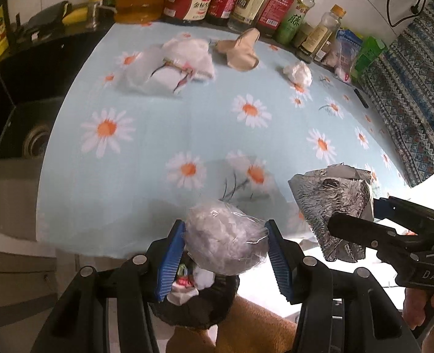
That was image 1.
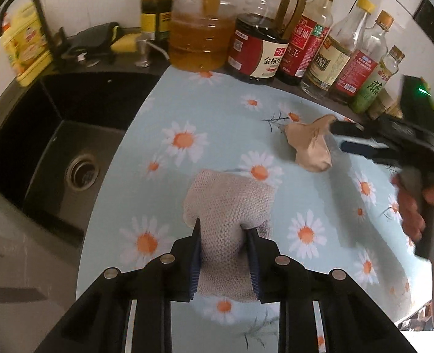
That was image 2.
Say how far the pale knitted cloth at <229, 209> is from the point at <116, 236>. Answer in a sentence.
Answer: Measured in 3D, the distance from the pale knitted cloth at <229, 209> to the point at <116, 236> is 5.5 inches.
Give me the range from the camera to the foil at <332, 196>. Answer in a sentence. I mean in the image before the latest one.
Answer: Seen from the camera, the foil at <332, 196> lies at a depth of 4.9 inches.
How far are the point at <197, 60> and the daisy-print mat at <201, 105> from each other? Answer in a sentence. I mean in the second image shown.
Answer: The vector from the point at <197, 60> to the daisy-print mat at <201, 105> has a length of 4.0 inches.
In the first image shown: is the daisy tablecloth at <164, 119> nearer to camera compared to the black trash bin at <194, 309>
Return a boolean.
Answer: true
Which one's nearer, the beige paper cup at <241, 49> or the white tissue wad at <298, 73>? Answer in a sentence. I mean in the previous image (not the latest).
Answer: Between the beige paper cup at <241, 49> and the white tissue wad at <298, 73>, the one more in the foreground is the beige paper cup.
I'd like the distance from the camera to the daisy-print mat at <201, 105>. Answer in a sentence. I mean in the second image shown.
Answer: The daisy-print mat at <201, 105> has a depth from the camera of 10.7 inches.
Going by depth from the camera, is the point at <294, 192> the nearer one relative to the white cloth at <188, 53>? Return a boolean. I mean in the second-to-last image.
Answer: true
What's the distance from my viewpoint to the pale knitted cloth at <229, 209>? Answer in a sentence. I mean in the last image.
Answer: The pale knitted cloth at <229, 209> has a depth from the camera of 4.4 inches.
